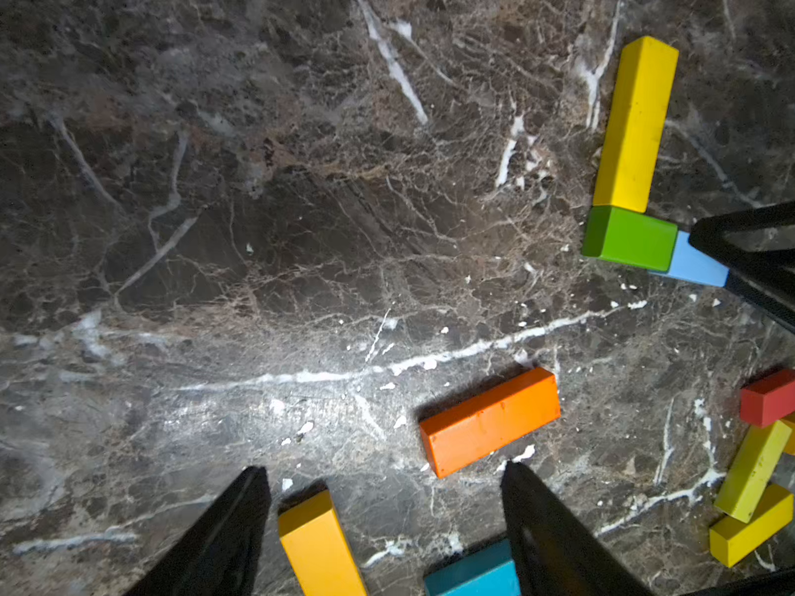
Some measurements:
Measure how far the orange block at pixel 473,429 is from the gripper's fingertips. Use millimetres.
116 millimetres
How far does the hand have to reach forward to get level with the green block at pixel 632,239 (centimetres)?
13.6 centimetres
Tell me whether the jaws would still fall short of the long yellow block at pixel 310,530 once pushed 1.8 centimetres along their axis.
Yes
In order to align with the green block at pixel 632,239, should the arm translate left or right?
Right
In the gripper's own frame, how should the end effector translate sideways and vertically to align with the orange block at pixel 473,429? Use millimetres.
Right: 54 millimetres / down: 68 millimetres
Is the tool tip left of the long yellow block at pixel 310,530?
No
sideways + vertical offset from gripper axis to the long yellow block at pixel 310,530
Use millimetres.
Left: 36 millimetres / down: 94 millimetres
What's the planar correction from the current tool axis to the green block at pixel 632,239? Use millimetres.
Right: 156 millimetres / up: 21 millimetres
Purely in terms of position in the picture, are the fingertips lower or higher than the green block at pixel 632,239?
Lower
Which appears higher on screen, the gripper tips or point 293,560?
The gripper tips
